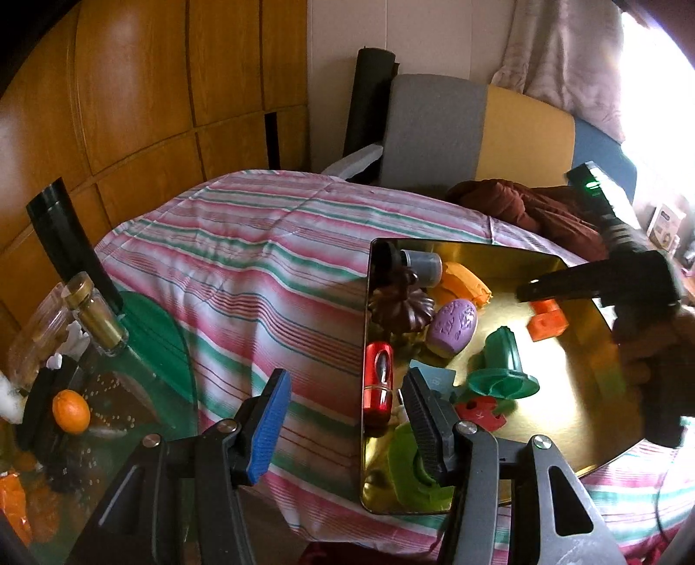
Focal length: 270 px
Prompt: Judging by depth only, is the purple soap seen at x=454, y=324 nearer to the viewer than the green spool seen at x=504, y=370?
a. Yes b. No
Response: b. No

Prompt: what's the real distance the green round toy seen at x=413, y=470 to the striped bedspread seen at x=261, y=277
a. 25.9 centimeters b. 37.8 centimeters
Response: a. 25.9 centimeters

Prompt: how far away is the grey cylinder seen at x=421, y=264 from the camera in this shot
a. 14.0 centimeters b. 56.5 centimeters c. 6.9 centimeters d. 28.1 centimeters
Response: d. 28.1 centimeters

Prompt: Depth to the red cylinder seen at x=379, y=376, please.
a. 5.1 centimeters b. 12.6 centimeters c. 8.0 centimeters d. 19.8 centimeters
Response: d. 19.8 centimeters

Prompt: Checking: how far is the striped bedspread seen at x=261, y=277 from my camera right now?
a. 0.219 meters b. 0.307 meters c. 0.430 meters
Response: b. 0.307 meters

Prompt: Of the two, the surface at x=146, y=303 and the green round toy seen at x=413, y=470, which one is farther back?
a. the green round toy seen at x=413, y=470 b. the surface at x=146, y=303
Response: b. the surface at x=146, y=303

